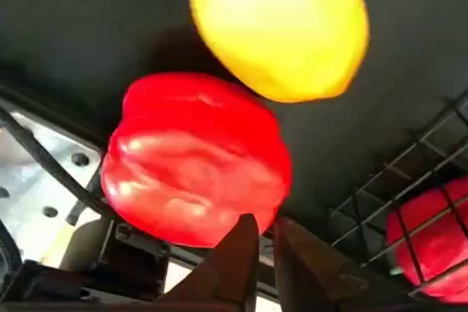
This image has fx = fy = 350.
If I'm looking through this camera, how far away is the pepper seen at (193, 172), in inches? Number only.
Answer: 5.9
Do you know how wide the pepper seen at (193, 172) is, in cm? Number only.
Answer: 8.4
